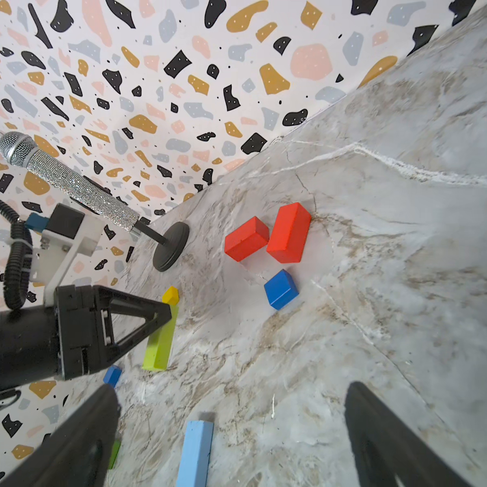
- Does the red block at (293, 220) sit on the left-hand side of the gripper in this picture? Return JSON.
- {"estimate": false}
- Does the green block at (160, 340) sit on the left-hand side of the gripper in this picture? Return JSON.
- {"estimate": true}
- how far do the fingers have to go forward to get to the green block at (160, 340)
(Unit: centimeters) Return JSON.
- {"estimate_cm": 13.9}
